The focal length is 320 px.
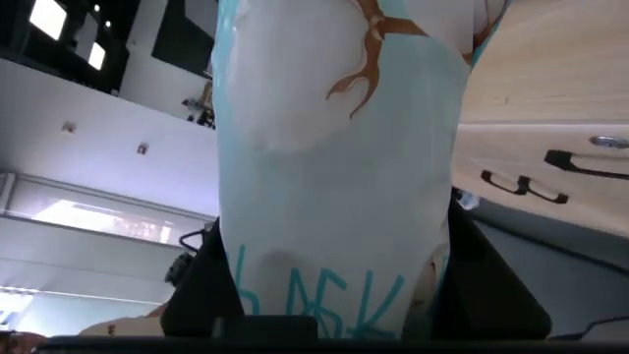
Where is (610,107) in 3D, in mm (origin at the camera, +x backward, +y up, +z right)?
(-225, 47, 207)

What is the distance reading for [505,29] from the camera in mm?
318

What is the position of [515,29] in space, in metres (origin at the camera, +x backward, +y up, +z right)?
(-0.307, 0.139, 0.192)

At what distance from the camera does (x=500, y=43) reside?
0.317 m

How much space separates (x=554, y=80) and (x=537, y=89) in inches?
0.54

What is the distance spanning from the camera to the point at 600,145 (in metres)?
0.275

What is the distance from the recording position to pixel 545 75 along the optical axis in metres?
0.271

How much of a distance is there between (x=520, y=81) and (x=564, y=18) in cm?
5.6

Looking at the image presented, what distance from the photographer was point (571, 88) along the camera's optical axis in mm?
250

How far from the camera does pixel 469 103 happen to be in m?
0.336

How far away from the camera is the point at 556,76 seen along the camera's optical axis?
262 millimetres

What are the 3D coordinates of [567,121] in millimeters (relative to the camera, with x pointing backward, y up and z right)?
(-248, 42, 195)

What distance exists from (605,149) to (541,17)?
0.429ft

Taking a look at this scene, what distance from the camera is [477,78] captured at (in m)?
0.333

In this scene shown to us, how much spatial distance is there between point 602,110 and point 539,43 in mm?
89

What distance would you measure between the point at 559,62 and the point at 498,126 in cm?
6.7

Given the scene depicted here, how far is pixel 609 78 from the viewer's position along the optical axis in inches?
9.06

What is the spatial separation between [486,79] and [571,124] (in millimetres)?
99
